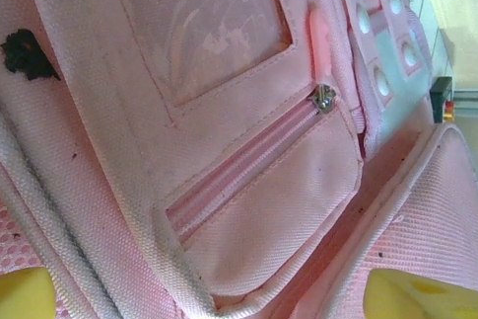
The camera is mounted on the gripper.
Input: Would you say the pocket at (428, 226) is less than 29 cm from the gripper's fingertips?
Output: yep
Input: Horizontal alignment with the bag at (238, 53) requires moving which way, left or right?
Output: right
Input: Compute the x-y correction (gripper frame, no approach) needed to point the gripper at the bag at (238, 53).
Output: right by 10 mm, then up by 42 mm
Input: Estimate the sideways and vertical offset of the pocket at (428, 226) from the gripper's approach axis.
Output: right by 98 mm, then down by 35 mm
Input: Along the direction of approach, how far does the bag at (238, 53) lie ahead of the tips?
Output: around 61 mm
